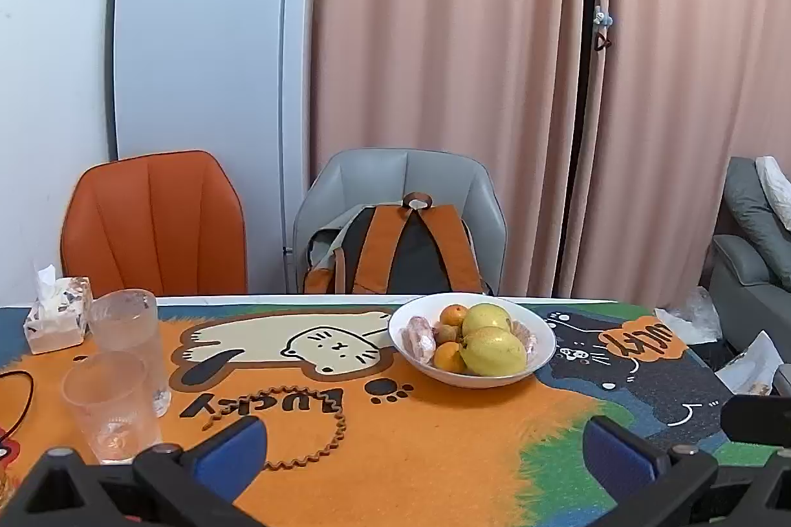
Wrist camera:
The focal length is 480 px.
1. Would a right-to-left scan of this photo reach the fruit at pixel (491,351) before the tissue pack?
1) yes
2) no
1)
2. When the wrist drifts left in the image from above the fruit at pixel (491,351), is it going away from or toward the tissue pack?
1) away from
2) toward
2)
